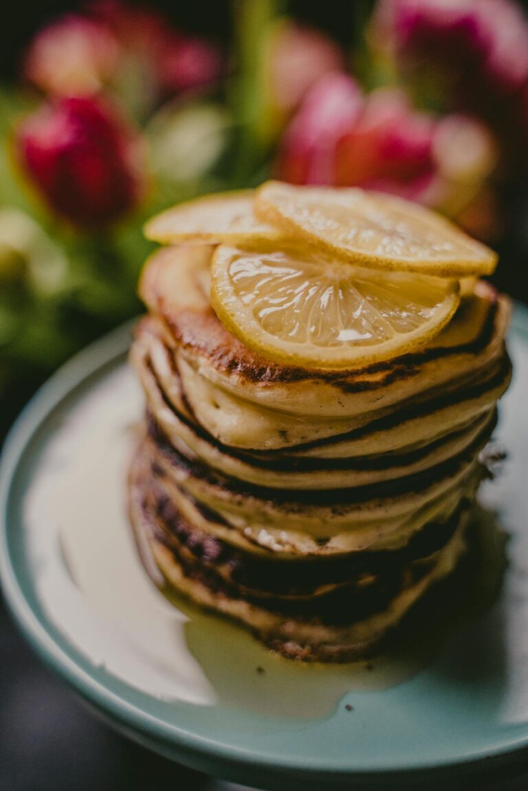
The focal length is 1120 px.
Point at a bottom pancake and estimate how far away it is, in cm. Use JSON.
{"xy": [280, 613], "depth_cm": 29.1}
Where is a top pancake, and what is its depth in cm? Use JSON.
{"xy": [301, 384], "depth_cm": 26.0}
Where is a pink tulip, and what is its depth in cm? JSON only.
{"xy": [385, 146], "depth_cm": 38.6}
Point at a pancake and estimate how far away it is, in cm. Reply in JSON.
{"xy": [306, 466], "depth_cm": 26.6}
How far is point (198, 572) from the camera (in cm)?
30.0
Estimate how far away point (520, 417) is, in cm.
35.2
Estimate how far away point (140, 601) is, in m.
0.30
